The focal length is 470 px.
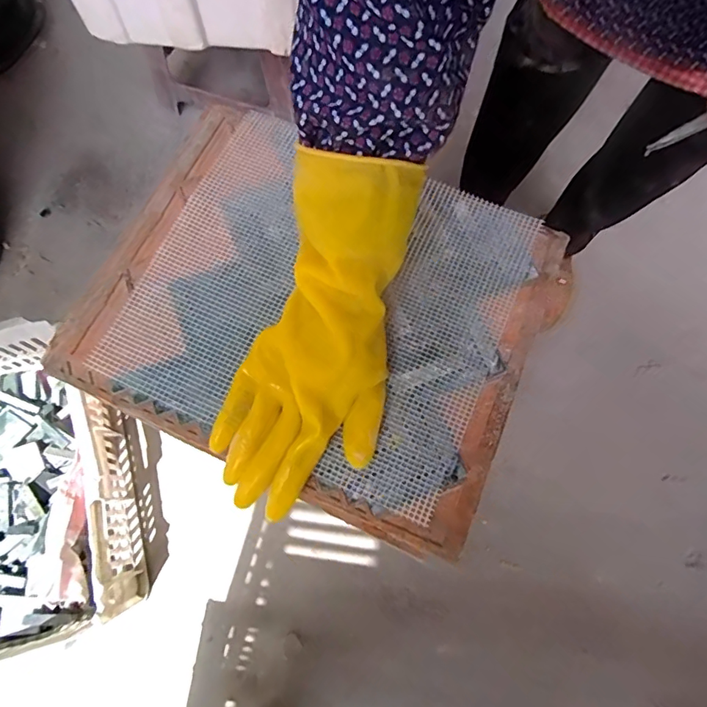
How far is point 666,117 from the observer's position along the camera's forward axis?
1.857ft

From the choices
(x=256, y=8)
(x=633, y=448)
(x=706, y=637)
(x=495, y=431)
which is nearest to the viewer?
(x=495, y=431)

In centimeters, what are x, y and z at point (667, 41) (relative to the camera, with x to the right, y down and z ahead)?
(29.4, -29.3, 44.4)

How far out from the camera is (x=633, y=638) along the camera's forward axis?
64.8cm

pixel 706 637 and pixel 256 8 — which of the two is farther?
pixel 706 637

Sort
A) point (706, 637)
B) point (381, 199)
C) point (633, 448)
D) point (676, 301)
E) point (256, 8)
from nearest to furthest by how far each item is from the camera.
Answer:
1. point (381, 199)
2. point (256, 8)
3. point (706, 637)
4. point (633, 448)
5. point (676, 301)

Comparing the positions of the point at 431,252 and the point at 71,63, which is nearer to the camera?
the point at 431,252

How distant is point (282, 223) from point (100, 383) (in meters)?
0.199

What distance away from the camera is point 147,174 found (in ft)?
2.787

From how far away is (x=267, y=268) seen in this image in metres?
0.406

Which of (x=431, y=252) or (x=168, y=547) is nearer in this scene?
(x=431, y=252)

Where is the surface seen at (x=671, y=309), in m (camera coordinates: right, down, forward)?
(0.605, -0.084, 0.897)

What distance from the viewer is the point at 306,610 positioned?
25.95 inches

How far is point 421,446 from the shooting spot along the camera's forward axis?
369 mm

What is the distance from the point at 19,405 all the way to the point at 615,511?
0.892 meters

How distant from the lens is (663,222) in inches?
37.64

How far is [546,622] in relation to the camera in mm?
670

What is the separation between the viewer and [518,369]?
0.392m

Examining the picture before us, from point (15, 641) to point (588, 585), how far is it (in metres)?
0.754

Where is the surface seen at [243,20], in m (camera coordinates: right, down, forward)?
(-0.125, -0.379, 0.537)

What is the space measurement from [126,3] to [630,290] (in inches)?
36.09

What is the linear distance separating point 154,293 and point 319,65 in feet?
0.736

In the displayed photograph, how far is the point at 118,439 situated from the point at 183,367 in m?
0.407
